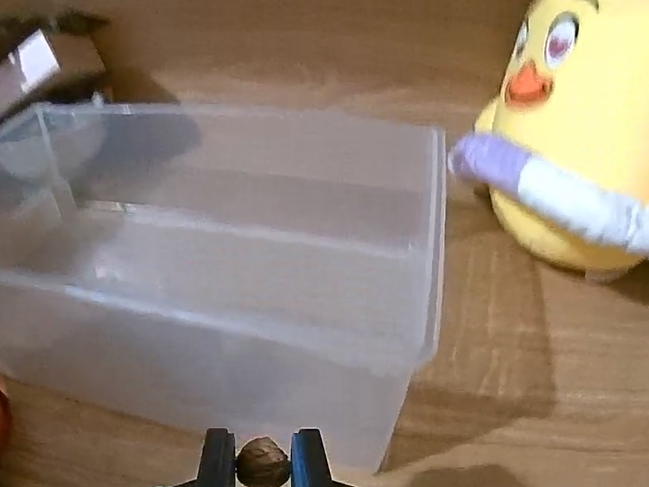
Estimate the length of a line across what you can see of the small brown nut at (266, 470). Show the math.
Physical size ≈ 1.3 cm
Opposite edges: (243, 446), (280, 485)
Size in the image = √((280 - 243)² + (485 - 446)²) = 54 px
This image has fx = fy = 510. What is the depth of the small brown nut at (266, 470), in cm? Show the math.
Distance = focal length · physical size / size in the image = 510 · 1.3 / 54 = 12.3 cm
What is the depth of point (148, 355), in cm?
17.3
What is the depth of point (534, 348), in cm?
22.6
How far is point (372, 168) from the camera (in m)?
0.262
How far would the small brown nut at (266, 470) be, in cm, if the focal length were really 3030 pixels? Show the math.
Distance = focal length · physical size / size in the image = 3030 · 1.3 / 54 = 72.9 cm
